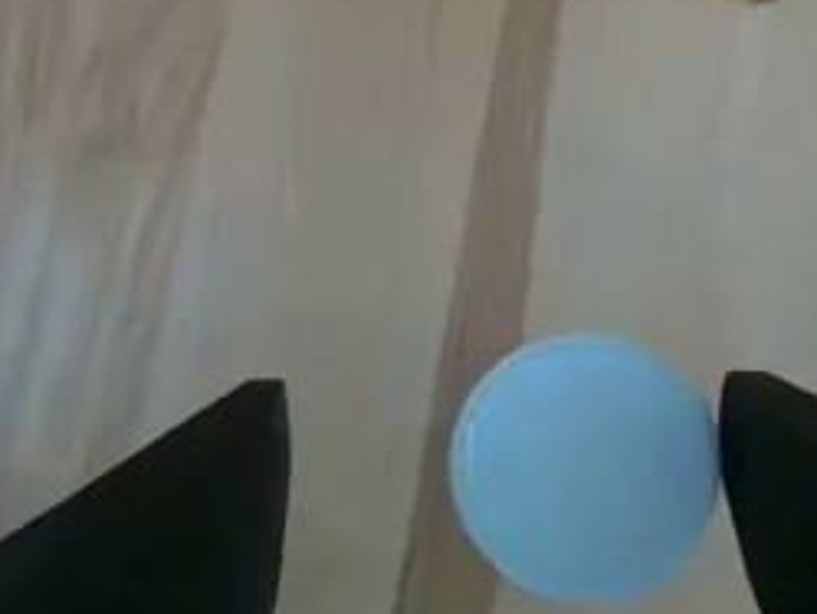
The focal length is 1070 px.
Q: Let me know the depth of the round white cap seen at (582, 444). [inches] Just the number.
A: 4.1
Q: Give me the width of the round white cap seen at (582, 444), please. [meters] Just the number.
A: 0.026
